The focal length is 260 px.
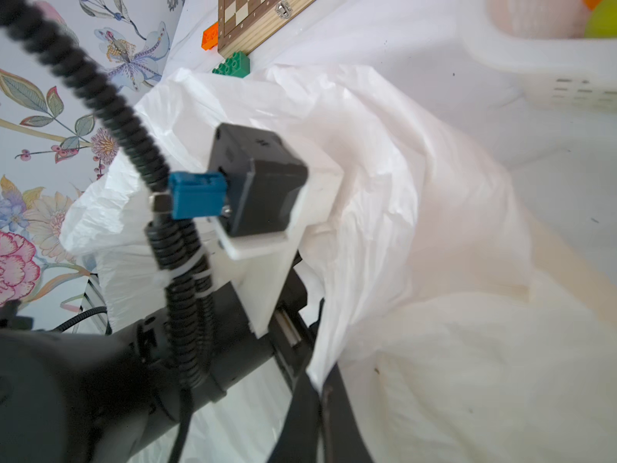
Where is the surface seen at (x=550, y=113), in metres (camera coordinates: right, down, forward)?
(0.177, -0.081, 0.179)

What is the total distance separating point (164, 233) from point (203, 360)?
6.8 cm

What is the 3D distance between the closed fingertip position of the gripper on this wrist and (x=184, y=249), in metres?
0.063

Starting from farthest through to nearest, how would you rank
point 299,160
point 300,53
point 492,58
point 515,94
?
point 300,53 > point 515,94 > point 492,58 > point 299,160

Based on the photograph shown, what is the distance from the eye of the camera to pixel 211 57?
1.536ft

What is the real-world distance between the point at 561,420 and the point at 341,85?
21.9 centimetres

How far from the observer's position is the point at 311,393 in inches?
2.89

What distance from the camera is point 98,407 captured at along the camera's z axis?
8.9 centimetres

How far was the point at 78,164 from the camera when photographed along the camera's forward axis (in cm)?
55.9

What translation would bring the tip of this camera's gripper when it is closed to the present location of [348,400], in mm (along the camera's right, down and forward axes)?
(9, -4, -26)

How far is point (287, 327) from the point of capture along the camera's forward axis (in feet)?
0.455

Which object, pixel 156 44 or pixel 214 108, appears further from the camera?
pixel 156 44

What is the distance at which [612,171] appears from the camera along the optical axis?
158 mm

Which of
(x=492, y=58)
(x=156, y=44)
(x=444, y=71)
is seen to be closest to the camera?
(x=492, y=58)

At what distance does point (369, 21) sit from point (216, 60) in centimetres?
29.9

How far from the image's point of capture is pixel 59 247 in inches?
22.48

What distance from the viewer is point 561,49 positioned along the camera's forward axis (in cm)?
10.0

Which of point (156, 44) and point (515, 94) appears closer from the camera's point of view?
point (515, 94)

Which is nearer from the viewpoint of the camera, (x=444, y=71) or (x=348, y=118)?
(x=348, y=118)

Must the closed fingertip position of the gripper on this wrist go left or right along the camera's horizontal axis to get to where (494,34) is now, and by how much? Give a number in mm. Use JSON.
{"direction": "right", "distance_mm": 85}

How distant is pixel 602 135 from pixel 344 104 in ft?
0.633

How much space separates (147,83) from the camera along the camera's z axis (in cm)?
61.4

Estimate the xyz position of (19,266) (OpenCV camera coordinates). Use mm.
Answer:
(-571, 65, 533)

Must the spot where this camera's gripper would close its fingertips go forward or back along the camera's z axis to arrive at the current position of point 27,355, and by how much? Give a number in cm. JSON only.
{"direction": "back", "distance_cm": 1.9}

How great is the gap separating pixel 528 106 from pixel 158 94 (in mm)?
247

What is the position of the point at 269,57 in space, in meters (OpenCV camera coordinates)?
(-0.058, -0.240, 0.373)

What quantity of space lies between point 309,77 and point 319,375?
0.338ft
